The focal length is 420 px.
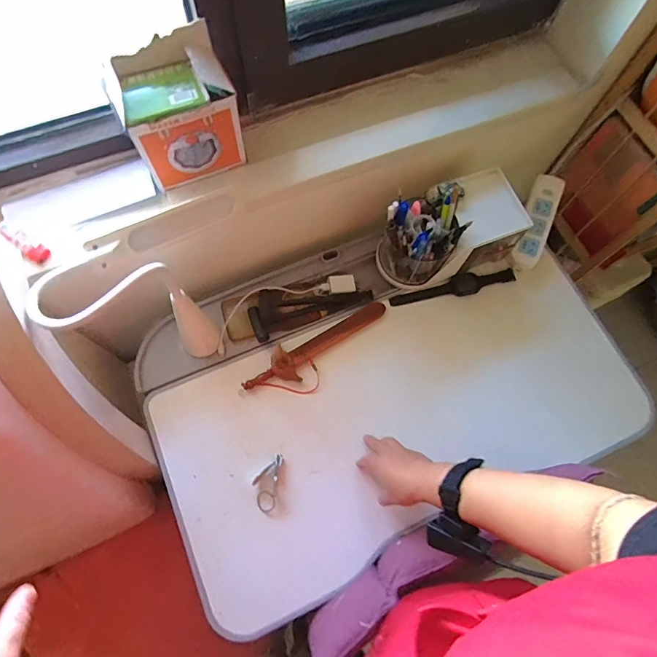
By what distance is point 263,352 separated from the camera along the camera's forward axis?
71.0 centimetres

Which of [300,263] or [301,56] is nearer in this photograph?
[301,56]

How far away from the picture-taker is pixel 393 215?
26.29 inches

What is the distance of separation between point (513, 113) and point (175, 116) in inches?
24.15

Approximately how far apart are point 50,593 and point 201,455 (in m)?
0.314

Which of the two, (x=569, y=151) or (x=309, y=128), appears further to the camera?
(x=569, y=151)

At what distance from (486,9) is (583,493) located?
74.1cm

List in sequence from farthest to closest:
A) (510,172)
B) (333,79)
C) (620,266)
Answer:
(620,266) > (510,172) > (333,79)

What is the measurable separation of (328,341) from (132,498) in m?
0.384

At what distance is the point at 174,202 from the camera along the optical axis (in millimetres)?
596

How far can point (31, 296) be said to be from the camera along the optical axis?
17.60 inches

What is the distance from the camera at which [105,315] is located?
29.44 inches

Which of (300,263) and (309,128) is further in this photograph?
(300,263)

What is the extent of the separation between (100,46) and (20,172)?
215 mm

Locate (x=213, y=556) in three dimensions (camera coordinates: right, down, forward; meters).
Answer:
(-0.169, 0.335, 0.622)

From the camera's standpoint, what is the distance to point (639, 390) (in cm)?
74.9

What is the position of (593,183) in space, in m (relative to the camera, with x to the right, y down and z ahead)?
(0.542, -0.298, 0.870)

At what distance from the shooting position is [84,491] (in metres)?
0.554

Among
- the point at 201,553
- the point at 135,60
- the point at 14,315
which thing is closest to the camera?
the point at 14,315

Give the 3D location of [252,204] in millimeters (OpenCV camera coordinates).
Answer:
(-131, -213, 725)

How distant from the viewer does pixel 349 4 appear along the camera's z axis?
0.633m

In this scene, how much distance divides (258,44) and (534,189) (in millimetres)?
570

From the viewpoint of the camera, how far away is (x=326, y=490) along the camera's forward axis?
66.7 cm
